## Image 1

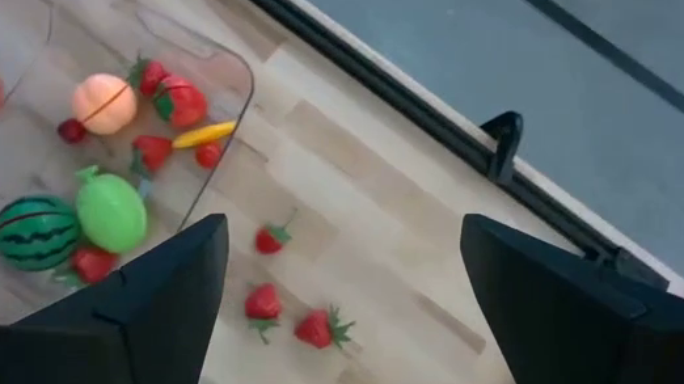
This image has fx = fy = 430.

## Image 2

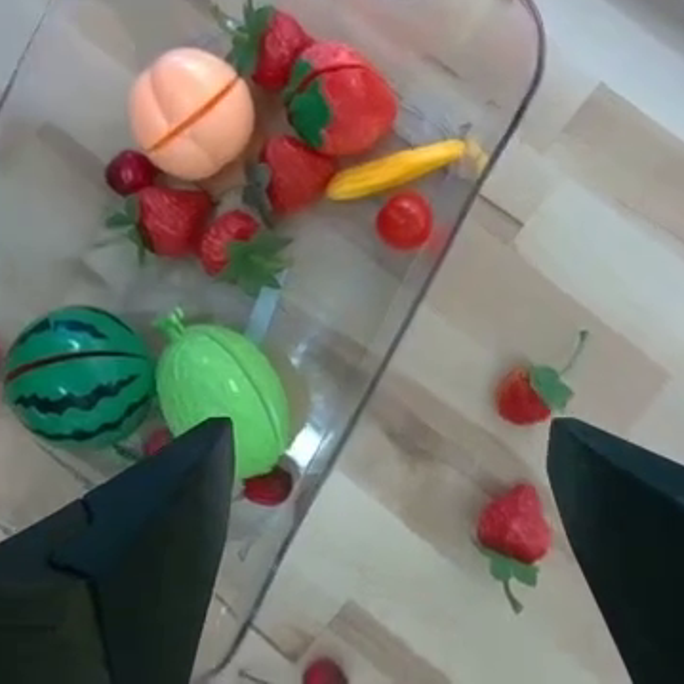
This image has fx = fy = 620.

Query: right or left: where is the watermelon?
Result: left
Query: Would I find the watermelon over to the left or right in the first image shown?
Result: left
